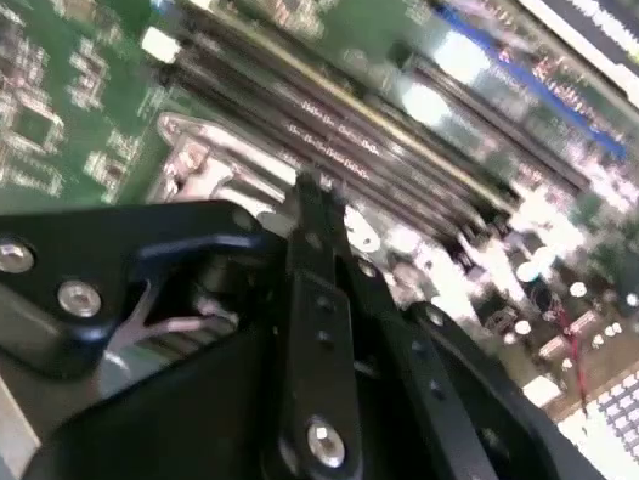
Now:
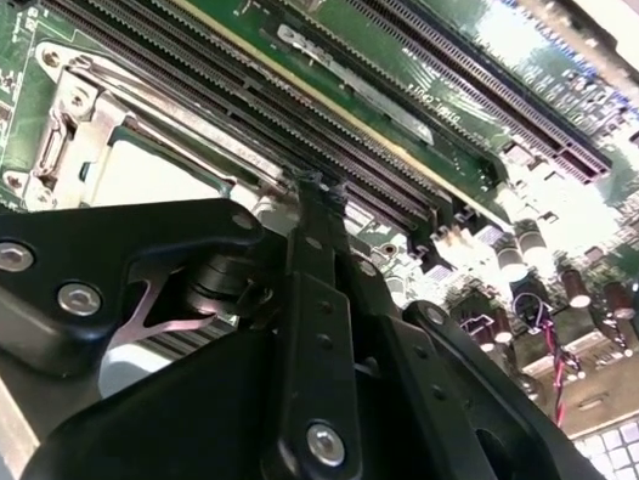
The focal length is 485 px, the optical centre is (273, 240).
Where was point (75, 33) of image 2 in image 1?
[193, 106]
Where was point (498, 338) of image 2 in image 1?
[517, 327]
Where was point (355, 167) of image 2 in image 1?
[406, 198]
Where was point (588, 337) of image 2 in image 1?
[585, 319]
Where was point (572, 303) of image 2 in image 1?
[573, 292]
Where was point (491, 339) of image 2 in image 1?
[511, 329]
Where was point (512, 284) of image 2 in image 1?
[523, 284]
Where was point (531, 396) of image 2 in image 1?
[549, 374]
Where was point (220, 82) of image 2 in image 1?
[308, 138]
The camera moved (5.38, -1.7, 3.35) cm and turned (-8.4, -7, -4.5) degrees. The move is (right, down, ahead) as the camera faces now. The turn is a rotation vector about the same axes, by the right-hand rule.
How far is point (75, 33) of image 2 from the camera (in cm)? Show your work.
In image 1: (193, 106)
Lens distortion: small
Corrected for the turn = (193, 106) rotated by (8.4, 7, 4.5) degrees = (264, 24)
Parallax in x = 264 - 75 = 189 px
Pixels from centre = 264 - 273 = -9 px
Depth = (focal length · move right - pixels from centre · move ahead) / parallax = (485 · 5.38 - (-9) · 3.35) / 189 = (2609.3 - (-30.15)) / 189 = 2639.45 / 189 = 14.0 cm
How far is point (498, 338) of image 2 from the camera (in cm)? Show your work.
In image 1: (517, 327)
Lens distortion: small
Corrected for the turn = (517, 327) rotated by (8.4, 7, 4.5) degrees = (585, 281)
Parallax in x = 585 - 498 = 87 px
Pixels from centre = 585 - 273 = 312 px
Depth = (focal length · move right - pixels from centre · move ahead) / parallax = (485 · 5.38 - 312 · 3.35) / 87 = (2609.3 - 1045.2) / 87 = 1564.1 / 87 = 18.0 cm
